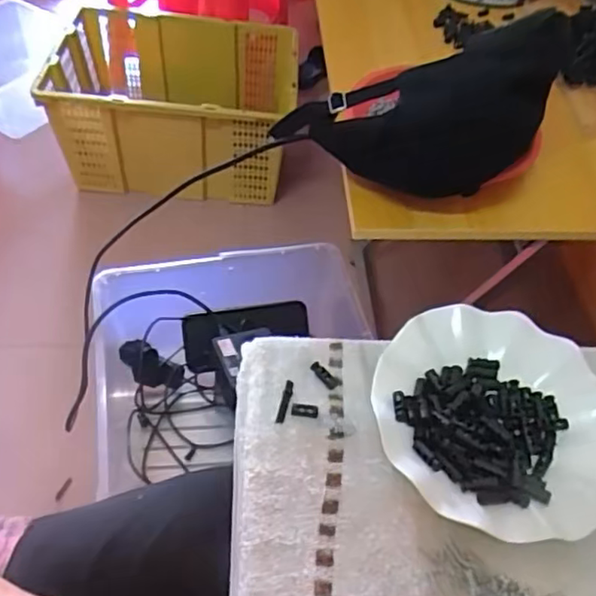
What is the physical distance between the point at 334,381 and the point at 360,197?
0.188 m

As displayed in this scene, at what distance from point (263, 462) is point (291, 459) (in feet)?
0.066

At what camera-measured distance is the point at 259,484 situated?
0.412 m

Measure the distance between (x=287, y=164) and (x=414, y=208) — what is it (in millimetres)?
1054

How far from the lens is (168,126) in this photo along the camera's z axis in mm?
1160

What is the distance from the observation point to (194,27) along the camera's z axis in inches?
52.84

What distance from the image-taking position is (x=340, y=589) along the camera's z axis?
37.3 centimetres

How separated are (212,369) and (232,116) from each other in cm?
55.6

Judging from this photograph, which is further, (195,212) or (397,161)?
(195,212)

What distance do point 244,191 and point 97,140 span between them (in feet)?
1.011

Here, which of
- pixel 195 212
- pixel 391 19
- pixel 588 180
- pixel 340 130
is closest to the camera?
pixel 340 130

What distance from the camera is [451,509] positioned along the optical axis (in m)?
0.387

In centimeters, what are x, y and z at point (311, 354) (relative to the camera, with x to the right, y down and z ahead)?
(1.1, 4.5, 47.8)

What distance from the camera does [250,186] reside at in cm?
129.0

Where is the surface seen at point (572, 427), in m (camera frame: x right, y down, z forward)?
(0.207, 0.098, 0.444)

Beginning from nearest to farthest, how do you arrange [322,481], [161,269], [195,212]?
[322,481]
[161,269]
[195,212]

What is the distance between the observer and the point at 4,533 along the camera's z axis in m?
0.447

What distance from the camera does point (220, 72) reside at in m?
1.448

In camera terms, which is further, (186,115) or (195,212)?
(195,212)

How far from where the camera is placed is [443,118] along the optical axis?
19.47 inches

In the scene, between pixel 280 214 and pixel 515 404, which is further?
pixel 280 214

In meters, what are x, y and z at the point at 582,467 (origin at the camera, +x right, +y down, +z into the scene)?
(0.204, 0.122, 0.422)

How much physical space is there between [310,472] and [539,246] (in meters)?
0.523
